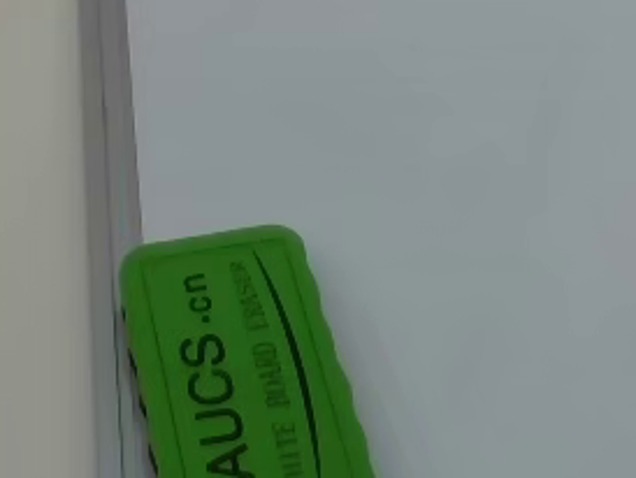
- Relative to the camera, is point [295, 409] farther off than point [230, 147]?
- nope
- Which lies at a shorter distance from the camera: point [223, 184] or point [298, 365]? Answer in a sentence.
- In this photo, of point [223, 184] and point [298, 365], the one closer to the camera is point [298, 365].
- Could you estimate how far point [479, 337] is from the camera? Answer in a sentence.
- The depth of point [479, 337] is 42.7 cm.
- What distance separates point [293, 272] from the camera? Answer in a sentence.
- In camera coordinates, point [293, 272] has a depth of 41.2 cm.
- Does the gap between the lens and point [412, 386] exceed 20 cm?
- yep
